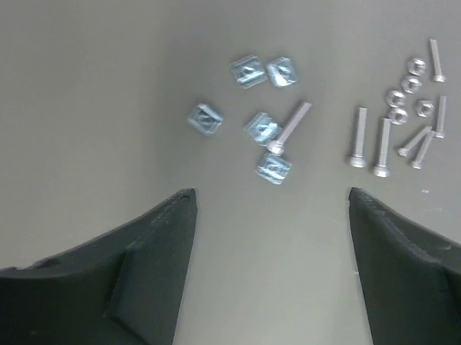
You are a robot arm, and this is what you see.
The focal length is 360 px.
(1) Reading the picture downward from its upper edge, which comes last, the nut at (395, 96) or the silvery screw at (380, 169)?
Solution: the silvery screw
(2) Which way, left or right in the camera's view, would the longer screw at (275, 146) move if kicked on the side turned toward the nut at (395, 96)?
Solution: left
(3) If this photo were rotated 180 degrees, would the silvery screw at (380, 169) end up right of centre?
Solution: no
